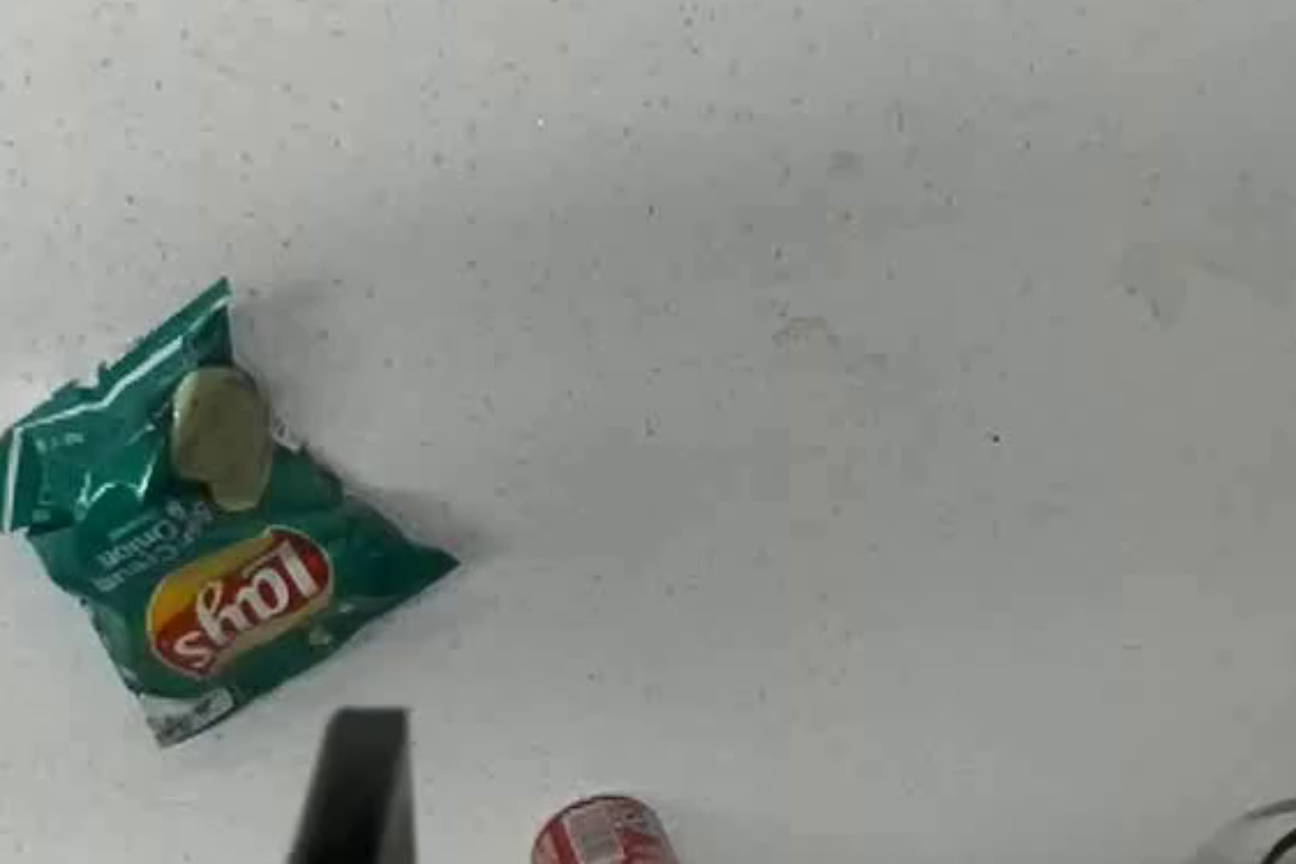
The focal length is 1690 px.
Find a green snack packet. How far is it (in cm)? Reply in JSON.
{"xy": [227, 567], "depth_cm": 54.9}
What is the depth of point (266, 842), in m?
0.665
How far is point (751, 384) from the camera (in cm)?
62.4
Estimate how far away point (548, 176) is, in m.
0.569
